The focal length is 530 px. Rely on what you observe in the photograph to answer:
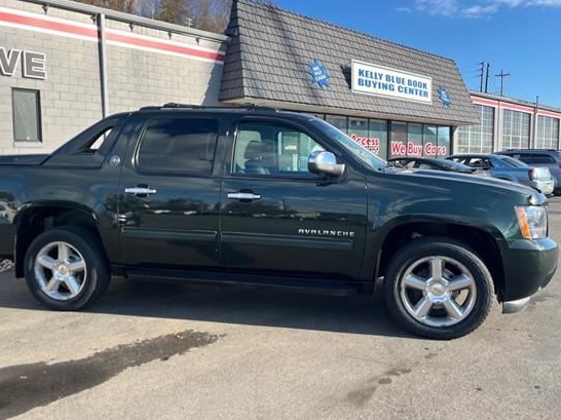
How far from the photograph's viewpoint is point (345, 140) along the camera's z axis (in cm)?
482

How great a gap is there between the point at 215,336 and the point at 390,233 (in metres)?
1.72

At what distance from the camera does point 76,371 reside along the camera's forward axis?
3773mm

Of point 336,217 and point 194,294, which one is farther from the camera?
point 194,294

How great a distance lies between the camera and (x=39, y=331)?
15.0 feet

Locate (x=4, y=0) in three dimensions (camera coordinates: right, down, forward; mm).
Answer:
(-5565, -4228, 10397)

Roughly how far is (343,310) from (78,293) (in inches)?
101

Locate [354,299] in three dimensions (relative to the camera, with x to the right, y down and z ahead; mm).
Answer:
(771, 926, 5502)

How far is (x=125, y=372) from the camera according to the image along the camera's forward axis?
3.75 metres

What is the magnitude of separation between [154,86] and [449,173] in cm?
997

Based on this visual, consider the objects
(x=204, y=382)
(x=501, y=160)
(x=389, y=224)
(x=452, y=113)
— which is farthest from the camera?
(x=452, y=113)

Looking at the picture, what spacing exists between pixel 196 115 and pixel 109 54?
27.2 ft

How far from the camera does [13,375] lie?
12.2 feet

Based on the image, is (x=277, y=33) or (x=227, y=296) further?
(x=277, y=33)

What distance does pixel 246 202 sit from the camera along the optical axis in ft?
15.0

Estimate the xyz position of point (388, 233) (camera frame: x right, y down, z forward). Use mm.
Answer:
(902, 196, 4419)

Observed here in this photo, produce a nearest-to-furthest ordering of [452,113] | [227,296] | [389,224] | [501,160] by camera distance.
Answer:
[389,224] → [227,296] → [501,160] → [452,113]

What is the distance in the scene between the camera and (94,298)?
507 centimetres

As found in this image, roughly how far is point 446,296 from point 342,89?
43.9ft

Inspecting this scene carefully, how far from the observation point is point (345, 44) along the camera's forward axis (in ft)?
58.4

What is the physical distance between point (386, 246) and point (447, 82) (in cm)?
2042

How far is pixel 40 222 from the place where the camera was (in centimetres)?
531

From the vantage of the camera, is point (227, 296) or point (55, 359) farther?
point (227, 296)
